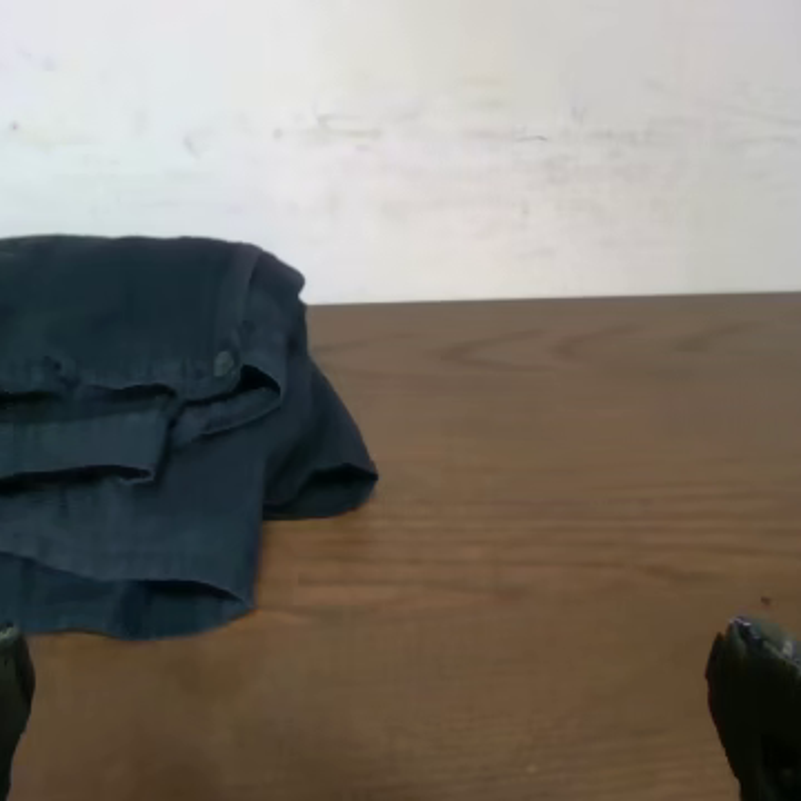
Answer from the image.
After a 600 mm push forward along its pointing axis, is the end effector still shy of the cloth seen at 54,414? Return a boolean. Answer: false
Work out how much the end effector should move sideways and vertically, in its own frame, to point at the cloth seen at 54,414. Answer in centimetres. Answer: left 16.2 / down 9.3
